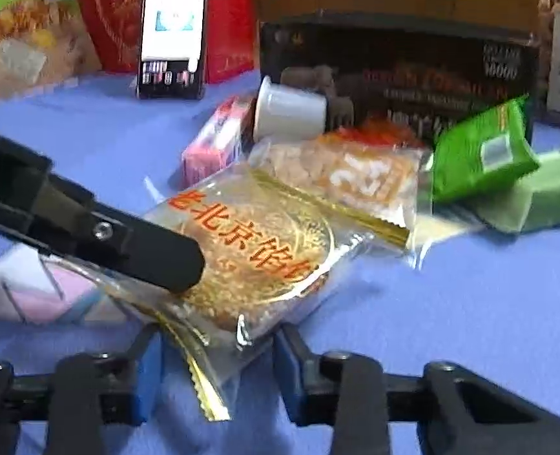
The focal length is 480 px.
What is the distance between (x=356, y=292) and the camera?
0.643ft

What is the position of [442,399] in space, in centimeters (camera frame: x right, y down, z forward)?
(3.0, 3.0, 7.9)

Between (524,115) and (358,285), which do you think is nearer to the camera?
(358,285)

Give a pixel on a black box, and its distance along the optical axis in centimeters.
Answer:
(398,64), 29.8 centimeters

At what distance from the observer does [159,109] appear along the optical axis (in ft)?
1.423

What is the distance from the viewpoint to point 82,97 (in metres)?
0.480

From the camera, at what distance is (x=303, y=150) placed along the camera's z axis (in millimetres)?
275

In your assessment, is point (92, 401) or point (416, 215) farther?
point (416, 215)

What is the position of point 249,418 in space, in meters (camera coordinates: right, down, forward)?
(-0.008, 0.061, 0.144)

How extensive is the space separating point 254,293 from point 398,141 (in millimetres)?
189

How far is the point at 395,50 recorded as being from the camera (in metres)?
0.295

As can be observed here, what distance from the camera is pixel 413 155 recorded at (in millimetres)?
267

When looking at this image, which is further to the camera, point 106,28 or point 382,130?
point 106,28

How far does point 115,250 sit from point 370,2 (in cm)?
49.6

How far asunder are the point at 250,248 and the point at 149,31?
38.3 centimetres

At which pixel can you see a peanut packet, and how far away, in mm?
(349, 177), 246 mm

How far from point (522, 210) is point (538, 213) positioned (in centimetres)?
1.1

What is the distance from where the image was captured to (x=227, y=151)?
289 millimetres

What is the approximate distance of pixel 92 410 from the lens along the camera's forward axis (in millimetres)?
70

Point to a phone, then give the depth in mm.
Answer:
(173, 25), 447 mm
